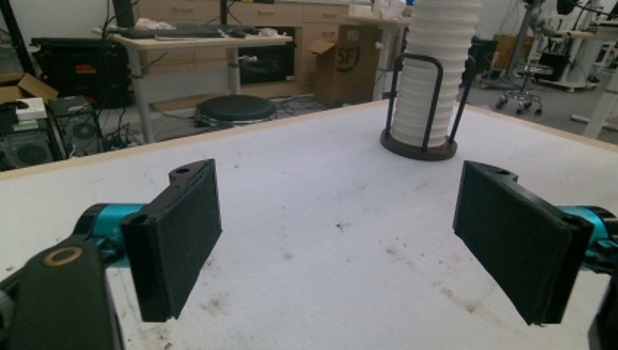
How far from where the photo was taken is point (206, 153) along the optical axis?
1.329 ft

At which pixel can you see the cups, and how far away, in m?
(442, 35), 0.368 m

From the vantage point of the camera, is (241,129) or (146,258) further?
(241,129)

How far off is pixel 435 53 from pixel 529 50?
186.58 inches

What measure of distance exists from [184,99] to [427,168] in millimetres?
2382

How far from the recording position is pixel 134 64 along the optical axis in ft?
5.16

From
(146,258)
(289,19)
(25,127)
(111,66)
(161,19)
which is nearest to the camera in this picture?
(146,258)

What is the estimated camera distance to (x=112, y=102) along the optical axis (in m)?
2.46

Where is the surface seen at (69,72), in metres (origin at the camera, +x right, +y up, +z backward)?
(-1.756, 0.749, -2.293)

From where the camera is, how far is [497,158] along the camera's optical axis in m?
0.44

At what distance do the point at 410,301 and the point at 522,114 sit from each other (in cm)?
346.0

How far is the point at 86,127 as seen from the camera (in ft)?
4.64

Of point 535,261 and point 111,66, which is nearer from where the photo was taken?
point 535,261

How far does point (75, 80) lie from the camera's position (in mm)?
2336

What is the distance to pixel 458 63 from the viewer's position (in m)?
0.39

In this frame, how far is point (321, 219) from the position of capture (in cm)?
29.6

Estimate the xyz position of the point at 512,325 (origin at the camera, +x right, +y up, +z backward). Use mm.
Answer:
(133, -99, -205)

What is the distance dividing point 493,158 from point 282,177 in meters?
0.30
